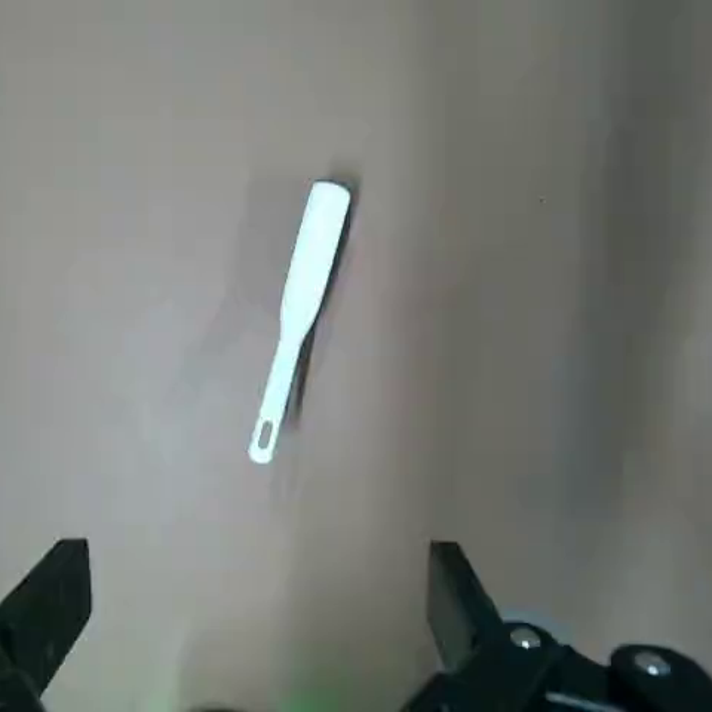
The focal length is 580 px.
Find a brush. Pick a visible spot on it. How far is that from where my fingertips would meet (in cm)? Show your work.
Where the fingertips would meet: at (262, 550), depth ~ 15.6 cm
Brush: at (307, 281), depth ~ 56.6 cm
Ahead = object depth - fingertip depth = 56.6 - 15.6 = 41.0 cm
Right of the fingertips ~ 2.2 cm
Down from the fingertips ~ -13.2 cm
Straight-line distance = sqrt(ahead**2 + right**2 + down**2) = sqrt(41.0**2 + 2.2**2 + (-13.2)**2) = 43.1 cm
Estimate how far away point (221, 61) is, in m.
0.57
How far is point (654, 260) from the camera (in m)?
0.59
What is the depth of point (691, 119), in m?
0.57
